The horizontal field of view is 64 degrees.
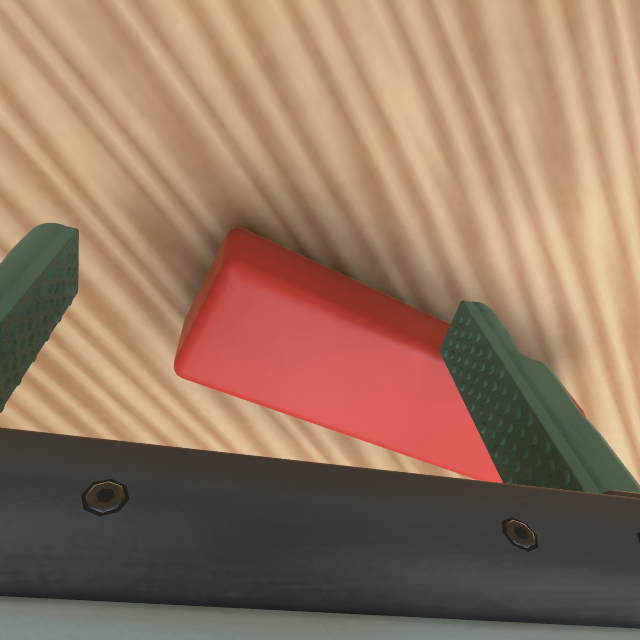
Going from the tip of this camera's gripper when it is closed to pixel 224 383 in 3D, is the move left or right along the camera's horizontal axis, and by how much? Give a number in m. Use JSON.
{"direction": "left", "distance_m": 0.021}

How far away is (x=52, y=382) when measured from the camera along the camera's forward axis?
21.4cm

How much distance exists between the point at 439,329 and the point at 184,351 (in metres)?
0.10

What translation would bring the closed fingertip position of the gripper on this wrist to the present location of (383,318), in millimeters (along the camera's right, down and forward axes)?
(35, 7, 28)

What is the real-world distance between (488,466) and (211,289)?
137mm

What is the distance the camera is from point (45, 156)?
6.58 inches

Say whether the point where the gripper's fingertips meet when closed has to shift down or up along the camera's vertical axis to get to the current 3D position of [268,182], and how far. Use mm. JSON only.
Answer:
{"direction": "up", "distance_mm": 40}

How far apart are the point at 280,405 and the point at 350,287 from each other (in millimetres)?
50

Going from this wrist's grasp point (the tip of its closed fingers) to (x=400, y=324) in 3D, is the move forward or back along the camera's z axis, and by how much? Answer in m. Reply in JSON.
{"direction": "forward", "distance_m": 0.032}

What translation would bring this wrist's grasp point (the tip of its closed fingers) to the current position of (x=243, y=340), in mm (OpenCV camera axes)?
(-13, 14, 18)

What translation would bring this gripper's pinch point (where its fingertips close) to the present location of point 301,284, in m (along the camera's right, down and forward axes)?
(0.006, -0.004, 0.016)

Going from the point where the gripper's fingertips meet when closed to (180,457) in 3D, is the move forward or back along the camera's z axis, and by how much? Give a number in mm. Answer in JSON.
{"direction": "back", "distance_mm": 89}

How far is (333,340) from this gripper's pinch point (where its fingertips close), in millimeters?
31

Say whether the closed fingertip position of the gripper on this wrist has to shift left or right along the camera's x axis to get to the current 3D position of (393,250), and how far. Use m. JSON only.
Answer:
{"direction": "right", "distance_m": 0.041}

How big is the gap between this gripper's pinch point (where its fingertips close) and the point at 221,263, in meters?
0.02

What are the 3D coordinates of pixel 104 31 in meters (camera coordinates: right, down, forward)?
(-0.063, -0.085, 0.151)

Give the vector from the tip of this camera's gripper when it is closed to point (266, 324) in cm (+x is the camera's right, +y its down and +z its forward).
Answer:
(-0.5, 0.9, 1.6)

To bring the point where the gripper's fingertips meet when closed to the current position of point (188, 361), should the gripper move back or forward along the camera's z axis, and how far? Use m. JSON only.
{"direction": "forward", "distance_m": 0.021}

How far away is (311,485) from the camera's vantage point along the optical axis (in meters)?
0.06

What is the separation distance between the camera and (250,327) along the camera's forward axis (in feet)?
0.55
